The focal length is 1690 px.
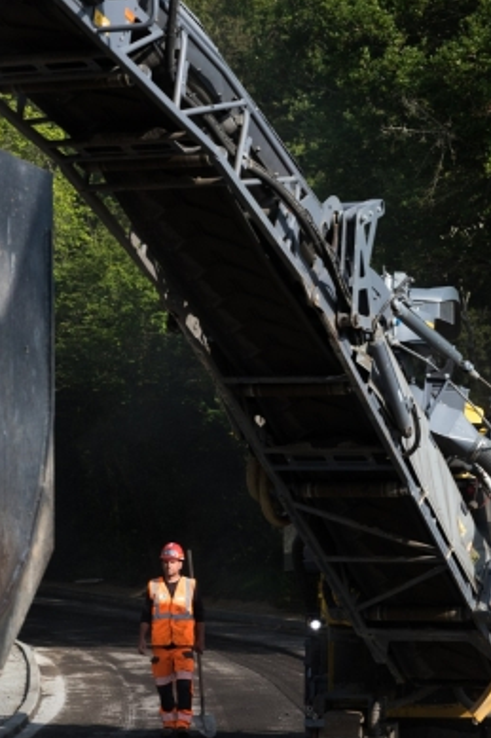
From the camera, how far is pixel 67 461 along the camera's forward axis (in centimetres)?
4332

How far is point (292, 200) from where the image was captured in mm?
8916

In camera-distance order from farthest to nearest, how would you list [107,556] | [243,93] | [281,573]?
1. [107,556]
2. [281,573]
3. [243,93]

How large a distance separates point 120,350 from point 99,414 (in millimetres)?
2303

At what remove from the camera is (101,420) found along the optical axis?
4119cm

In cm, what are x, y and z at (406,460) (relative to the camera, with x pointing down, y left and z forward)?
(54, -96, 1011)

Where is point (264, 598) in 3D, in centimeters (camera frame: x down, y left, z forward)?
(472, -39, 3491)

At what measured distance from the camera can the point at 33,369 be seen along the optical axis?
5843mm

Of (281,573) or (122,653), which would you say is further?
(281,573)

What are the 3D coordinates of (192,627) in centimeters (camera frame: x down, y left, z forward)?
(220, 45, 1447)

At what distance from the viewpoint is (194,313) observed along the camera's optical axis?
9.74 metres

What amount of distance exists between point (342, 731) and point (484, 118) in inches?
655

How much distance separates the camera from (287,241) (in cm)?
908

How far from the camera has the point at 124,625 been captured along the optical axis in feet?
98.3

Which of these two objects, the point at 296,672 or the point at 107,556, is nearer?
the point at 296,672

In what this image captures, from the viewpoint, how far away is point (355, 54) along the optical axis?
1147 inches

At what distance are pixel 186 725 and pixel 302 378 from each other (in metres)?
5.69

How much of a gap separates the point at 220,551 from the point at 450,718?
26602 millimetres

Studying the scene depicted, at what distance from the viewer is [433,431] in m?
11.0

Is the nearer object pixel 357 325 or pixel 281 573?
pixel 357 325

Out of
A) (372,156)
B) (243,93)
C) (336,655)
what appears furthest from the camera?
(372,156)

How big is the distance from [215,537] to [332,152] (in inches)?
495

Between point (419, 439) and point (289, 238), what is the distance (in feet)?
5.91
